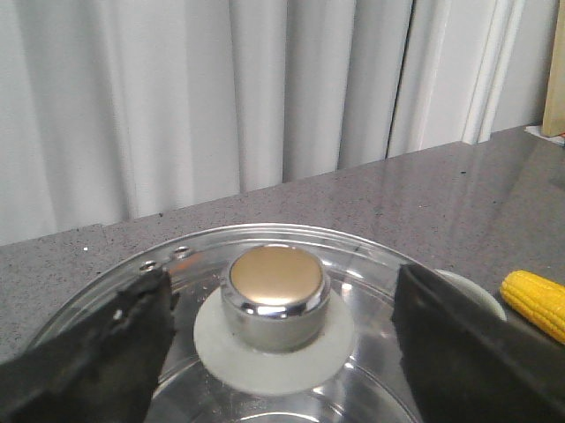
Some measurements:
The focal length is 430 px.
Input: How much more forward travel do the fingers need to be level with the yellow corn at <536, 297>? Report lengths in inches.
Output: 9.9 in from the fingertips.
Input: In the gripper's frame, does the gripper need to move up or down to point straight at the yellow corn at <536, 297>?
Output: For pointing at the yellow corn at <536, 297>, the required vertical shift in gripper coordinates is down.
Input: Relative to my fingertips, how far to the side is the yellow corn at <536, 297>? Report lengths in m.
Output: Roughly 0.241 m to the right for the yellow corn at <536, 297>.
